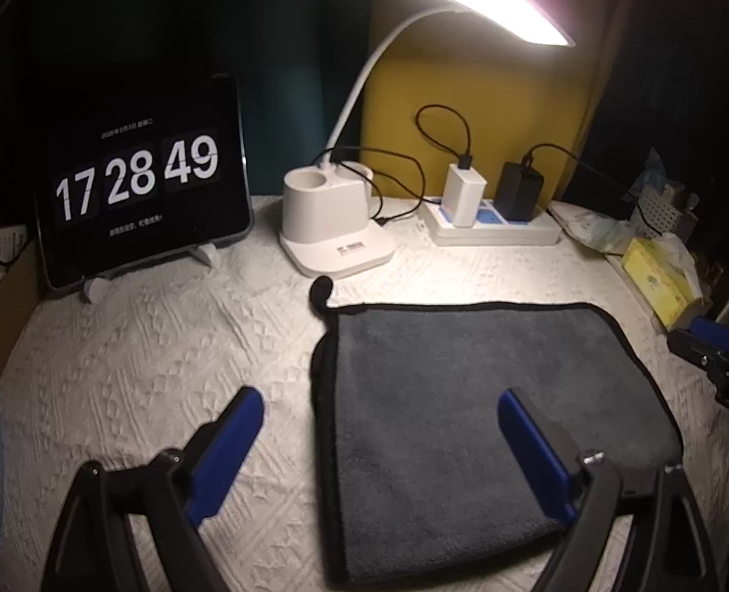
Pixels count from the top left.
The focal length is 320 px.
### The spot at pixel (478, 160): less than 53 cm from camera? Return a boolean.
true

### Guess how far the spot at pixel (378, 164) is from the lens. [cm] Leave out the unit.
36.9

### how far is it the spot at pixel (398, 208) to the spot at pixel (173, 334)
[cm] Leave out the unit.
28.9

